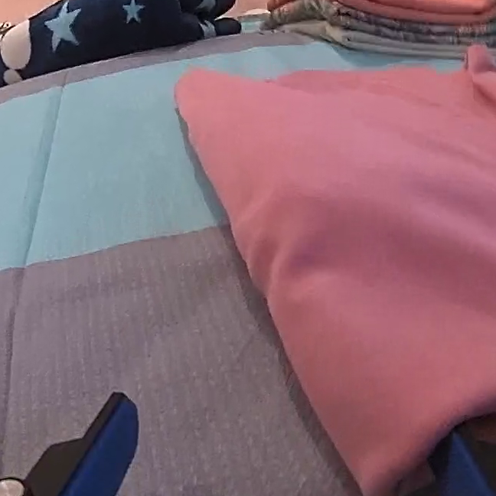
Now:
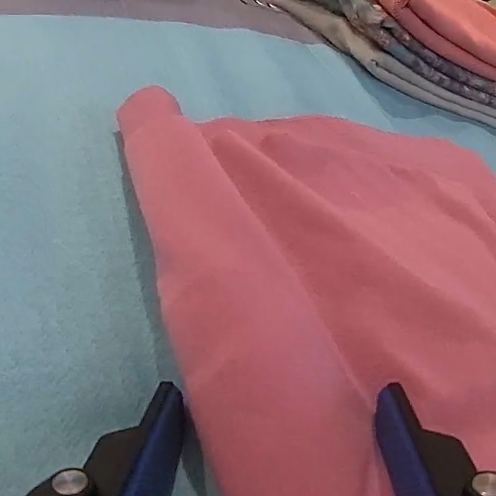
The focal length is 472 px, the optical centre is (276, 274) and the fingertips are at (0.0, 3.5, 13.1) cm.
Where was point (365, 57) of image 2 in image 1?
[342, 39]
